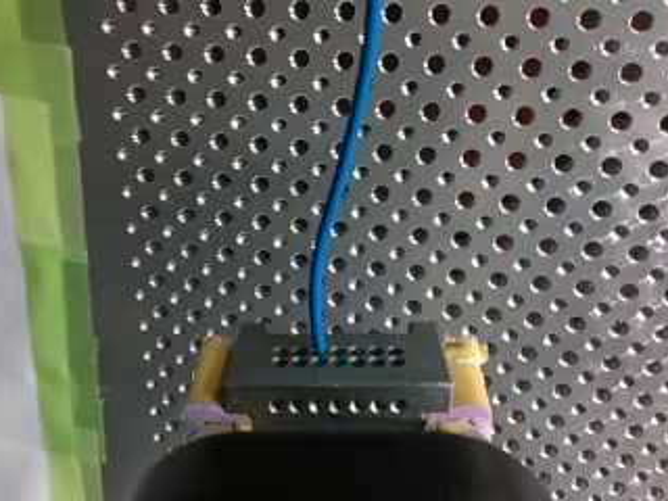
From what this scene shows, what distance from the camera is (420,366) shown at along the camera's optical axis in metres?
0.109

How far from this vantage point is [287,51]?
0.271 metres

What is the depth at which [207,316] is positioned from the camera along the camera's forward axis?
0.346 metres

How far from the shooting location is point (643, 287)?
11.64 inches

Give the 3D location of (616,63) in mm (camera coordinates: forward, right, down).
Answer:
(249, 111, -73)

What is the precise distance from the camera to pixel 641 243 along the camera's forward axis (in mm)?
286

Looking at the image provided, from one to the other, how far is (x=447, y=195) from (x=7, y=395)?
295mm

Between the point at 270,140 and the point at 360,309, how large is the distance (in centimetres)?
9.9

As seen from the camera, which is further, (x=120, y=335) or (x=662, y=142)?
(x=120, y=335)

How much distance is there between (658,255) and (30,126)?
0.307 metres

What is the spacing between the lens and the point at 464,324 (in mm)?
322

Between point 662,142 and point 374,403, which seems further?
point 662,142

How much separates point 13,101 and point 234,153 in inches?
4.43

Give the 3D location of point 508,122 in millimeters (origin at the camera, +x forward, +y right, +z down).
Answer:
(272, 75, -55)

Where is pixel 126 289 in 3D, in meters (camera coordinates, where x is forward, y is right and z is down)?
(0.348, -0.115, 0.021)

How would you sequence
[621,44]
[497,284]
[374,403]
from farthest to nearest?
[497,284]
[621,44]
[374,403]

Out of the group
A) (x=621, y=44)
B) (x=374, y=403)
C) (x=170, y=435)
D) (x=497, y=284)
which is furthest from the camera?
(x=170, y=435)

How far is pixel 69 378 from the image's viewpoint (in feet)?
1.250

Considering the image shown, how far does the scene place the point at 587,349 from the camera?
315 millimetres

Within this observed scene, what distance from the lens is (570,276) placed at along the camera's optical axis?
30.0 cm

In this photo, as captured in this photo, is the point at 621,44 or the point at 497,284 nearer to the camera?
the point at 621,44

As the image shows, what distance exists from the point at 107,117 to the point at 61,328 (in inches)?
5.29

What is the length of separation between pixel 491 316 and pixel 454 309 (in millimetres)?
19
